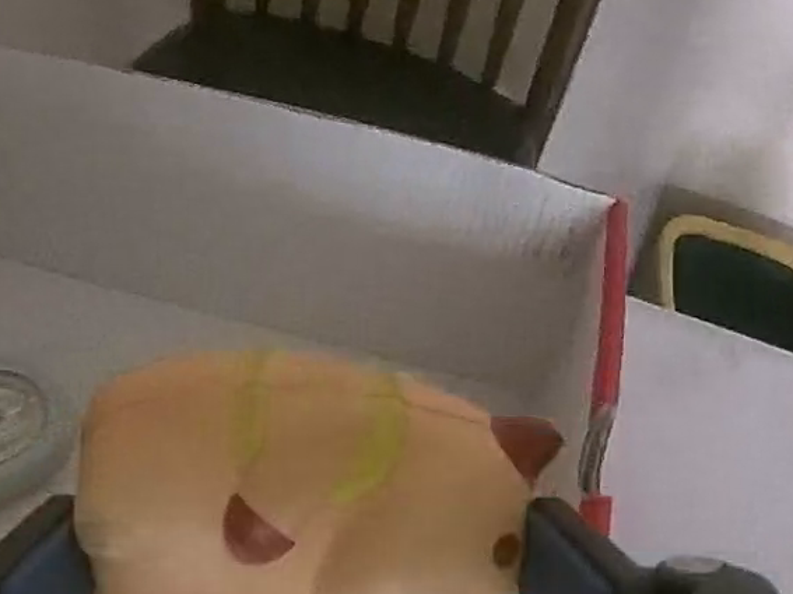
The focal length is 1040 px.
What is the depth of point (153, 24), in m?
1.235
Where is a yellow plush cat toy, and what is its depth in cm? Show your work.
Location: (267, 502)
Endpoints: (77, 504), (530, 494)
Span in the image = sqrt((530 - 77)^2 + (504 - 494)^2) = 453 px
Physical span ≈ 6.0 cm
Distance from the camera = focal length * physical span / span in the image = 1040 * 6.0 / 453 = 13.8 cm
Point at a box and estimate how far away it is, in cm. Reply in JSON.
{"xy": [81, 224], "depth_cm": 38.9}
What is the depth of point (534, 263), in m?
0.349
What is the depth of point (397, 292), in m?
0.375
